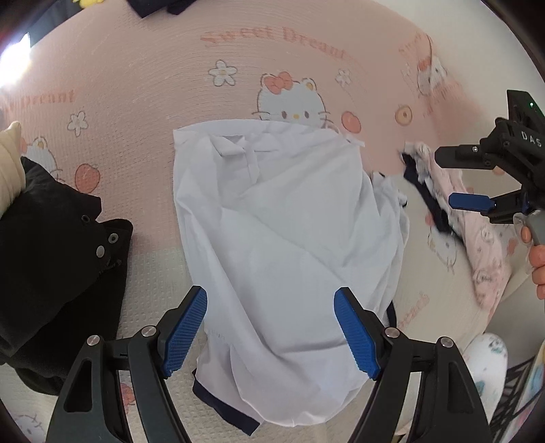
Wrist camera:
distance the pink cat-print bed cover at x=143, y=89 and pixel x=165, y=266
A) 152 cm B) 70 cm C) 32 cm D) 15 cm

C

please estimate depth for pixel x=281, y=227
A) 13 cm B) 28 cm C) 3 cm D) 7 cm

B

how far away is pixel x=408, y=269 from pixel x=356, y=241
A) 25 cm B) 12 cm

B

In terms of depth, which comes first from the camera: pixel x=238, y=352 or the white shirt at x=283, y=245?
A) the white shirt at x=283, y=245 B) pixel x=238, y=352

B

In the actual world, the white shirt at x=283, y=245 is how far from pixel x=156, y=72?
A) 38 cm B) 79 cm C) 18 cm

A

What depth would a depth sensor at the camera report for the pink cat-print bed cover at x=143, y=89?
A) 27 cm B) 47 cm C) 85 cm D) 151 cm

A

